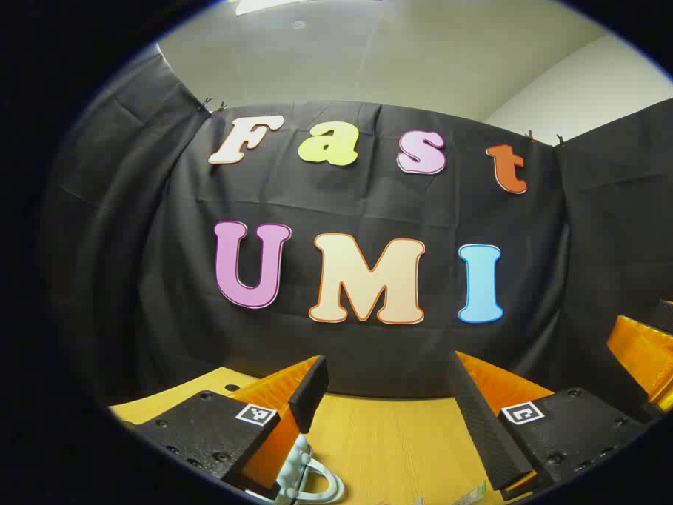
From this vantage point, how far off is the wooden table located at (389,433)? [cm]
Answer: approximately 43.1 cm
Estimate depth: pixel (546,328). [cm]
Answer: approximately 54.5 cm
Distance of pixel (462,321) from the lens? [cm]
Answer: approximately 60.6 cm
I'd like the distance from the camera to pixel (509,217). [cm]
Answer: approximately 63.0 cm
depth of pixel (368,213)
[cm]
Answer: approximately 69.2 cm
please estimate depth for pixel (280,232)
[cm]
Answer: approximately 70.4 cm
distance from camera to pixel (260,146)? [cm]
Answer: approximately 77.7 cm
